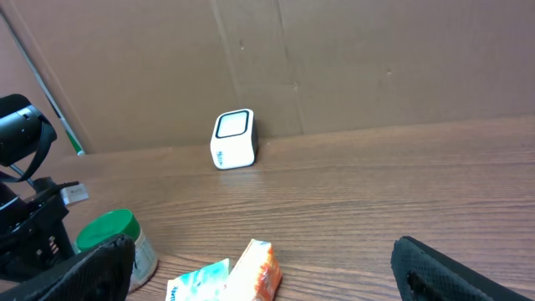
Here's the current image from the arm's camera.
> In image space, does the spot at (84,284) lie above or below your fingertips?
below
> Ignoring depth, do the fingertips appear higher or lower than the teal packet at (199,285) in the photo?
higher
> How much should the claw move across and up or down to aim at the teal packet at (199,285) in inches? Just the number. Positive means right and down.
-2.7, +6.9
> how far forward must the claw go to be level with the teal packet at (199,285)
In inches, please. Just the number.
4.9
